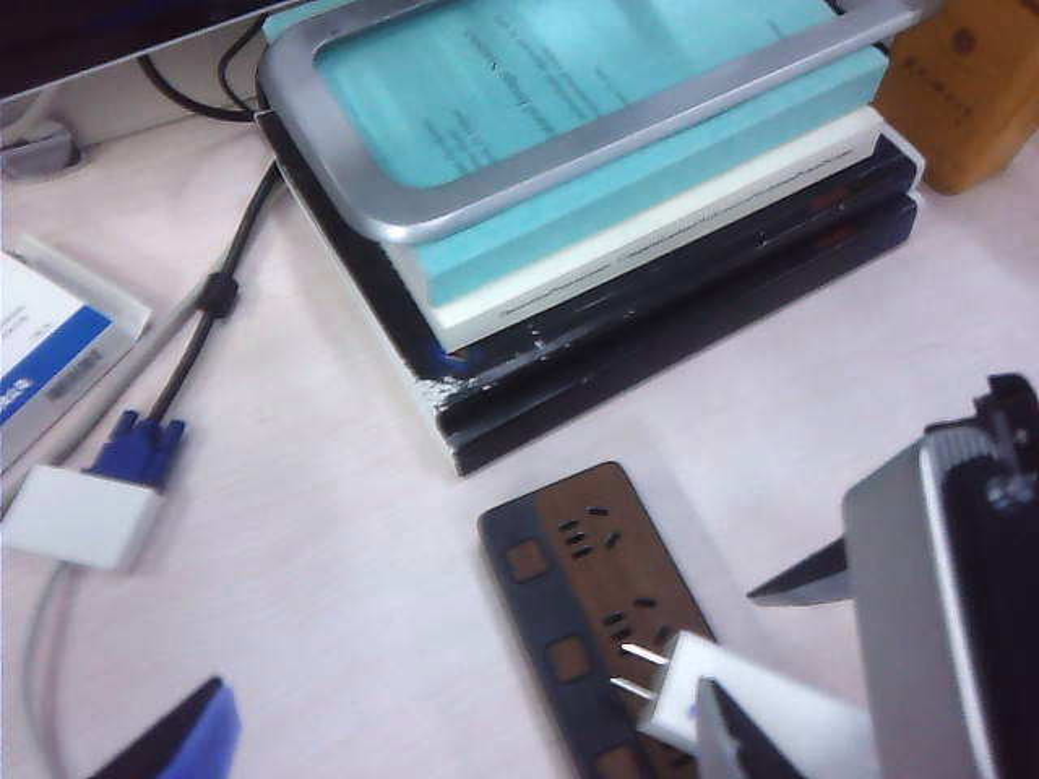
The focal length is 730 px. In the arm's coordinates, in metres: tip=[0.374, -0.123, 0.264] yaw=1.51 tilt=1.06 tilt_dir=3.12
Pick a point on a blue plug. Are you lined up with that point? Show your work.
Blue plug: pixel (138, 453)
Spot straight below the gripper: below the image
Offset right in the image ≈ -0.188 m
Offset up in the image ≈ 0.136 m
Image right, in the arm's axes = (cos(yaw), sin(yaw)) = (cos(1.51), sin(1.51)) = (0.061, 0.998)
Image up, in the arm's axes = (-sin(yaw), cos(yaw)) = (-0.998, 0.061)
Move = offset right · image right + offset up · image up = -0.188 · (0.061, 0.998) + 0.136 · (-0.998, 0.061) = (-0.147, -0.179) m
New position = tip + move = (0.374, -0.123) + (-0.147, -0.179) = (0.227, -0.302) m
Length of the move = √((-0.147)² + (-0.179)²) = 0.232 m
Lined up (within 0.02 m)? 0.232 ≥ 0.02, so no
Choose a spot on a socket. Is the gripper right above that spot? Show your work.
Socket: pixel (590, 580)
Spot straight below the gripper: below the image
Offset right in the image ≈ 0.022 m
Offset up in the image ≈ 0.074 m
Image right, in the arm's axes = (cos(yaw), sin(yaw)) = (cos(1.51), sin(1.51)) = (0.061, 0.998)
Image up, in the arm's axes = (-sin(yaw), cos(yaw)) = (-0.998, 0.061)
Move = offset right · image right + offset up · image up = 0.022 · (0.061, 0.998) + 0.074 · (-0.998, 0.061) = (-0.073, 0.026) m
New position = tip + move = (0.374, -0.123) + (-0.073, 0.026) = (0.301, -0.097) m
Length of the move = √((-0.073)² + 0.026²) = 0.077 m
Lined up (within 0.02 m)? 0.077 ≥ 0.02, so no
